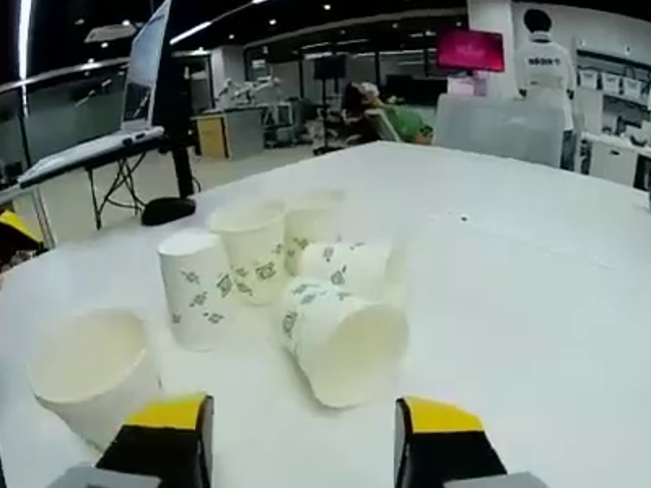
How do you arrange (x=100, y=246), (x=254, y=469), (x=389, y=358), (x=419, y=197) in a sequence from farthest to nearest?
(x=419, y=197) → (x=100, y=246) → (x=389, y=358) → (x=254, y=469)

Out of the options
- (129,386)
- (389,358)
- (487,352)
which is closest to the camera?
(129,386)

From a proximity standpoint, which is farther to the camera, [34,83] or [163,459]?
[34,83]

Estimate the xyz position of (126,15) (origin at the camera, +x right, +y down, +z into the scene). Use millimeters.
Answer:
(-2768, -3257, 3437)

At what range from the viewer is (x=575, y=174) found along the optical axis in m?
0.78

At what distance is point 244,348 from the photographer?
0.27 meters

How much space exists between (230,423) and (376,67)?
18.211 feet

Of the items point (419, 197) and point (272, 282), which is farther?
point (419, 197)

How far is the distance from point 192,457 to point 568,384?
0.26 m

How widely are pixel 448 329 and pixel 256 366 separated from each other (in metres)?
0.16

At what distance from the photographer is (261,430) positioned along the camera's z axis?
0.632 ft

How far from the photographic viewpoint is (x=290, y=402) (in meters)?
0.21

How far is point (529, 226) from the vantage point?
46.5cm

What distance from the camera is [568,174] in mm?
770

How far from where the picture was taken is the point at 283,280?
1.083ft

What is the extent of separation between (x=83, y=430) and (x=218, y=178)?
3.95m

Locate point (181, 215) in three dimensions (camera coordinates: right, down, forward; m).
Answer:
(-0.249, -0.049, 0.556)

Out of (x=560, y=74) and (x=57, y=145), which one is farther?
(x=57, y=145)

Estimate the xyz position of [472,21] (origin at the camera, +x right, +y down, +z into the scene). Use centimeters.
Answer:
(221.6, -319.4, 389.0)

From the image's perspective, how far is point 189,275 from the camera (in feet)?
0.80

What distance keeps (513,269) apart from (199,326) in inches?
13.29

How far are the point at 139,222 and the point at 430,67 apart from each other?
525.4cm

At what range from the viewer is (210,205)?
61.1 cm
